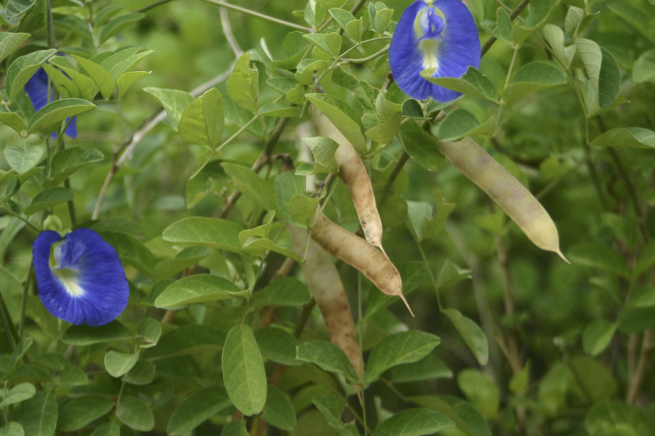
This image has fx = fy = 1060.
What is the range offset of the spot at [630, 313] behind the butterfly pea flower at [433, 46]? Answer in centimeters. The spot at [630, 313] is farther from the camera than the butterfly pea flower at [433, 46] by 15.6 cm.
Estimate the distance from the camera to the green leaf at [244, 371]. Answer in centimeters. The green leaf at [244, 371] sits 47.0 cm from the camera.
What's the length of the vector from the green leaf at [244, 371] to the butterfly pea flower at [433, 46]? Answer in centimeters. The straight-line distance between the green leaf at [244, 371] and the butterfly pea flower at [433, 46] is 16.4 cm.
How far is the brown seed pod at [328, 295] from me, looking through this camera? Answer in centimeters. In this image, the depth of the brown seed pod at [328, 295] is roughly 49.0 cm.
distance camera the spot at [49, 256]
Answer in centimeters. Seen from the camera, the spot at [49, 256] lies at a depth of 49.6 cm.
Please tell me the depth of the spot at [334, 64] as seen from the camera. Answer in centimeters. From the viewpoint of this photo, the spot at [334, 64] is 46.6 cm away.
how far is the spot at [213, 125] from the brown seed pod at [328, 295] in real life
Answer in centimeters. Measured in 3D, the distance from the brown seed pod at [328, 295] to the spot at [213, 125] is 9.6 cm.
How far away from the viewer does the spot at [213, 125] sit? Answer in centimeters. The picture puts the spot at [213, 125] at a depth of 49.2 cm.
